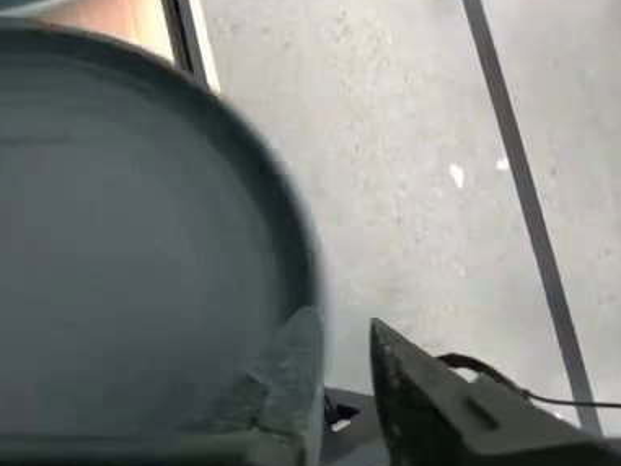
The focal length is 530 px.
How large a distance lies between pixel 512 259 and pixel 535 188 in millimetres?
241

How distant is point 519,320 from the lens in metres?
1.410

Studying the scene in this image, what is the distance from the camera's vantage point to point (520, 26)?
64.18 inches

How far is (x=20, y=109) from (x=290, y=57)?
1119 millimetres

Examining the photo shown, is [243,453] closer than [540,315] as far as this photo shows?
Yes

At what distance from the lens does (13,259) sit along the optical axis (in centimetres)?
19.9

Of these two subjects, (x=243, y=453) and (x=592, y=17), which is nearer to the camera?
(x=243, y=453)

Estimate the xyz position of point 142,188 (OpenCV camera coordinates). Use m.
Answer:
(-0.073, -0.019, 0.224)

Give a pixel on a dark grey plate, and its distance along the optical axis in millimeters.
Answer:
(10,250), 199 millimeters

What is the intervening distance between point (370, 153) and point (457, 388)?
1.263 m

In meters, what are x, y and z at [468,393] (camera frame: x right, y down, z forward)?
(0.021, 0.021, 0.070)

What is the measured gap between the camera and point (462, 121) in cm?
145.2

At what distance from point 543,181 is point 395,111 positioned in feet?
1.708

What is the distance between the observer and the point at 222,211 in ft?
0.769

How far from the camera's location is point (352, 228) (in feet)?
4.098

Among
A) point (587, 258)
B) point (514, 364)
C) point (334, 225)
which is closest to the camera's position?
point (334, 225)

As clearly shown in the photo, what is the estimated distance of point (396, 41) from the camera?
1.408 meters

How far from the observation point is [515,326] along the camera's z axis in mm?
1400
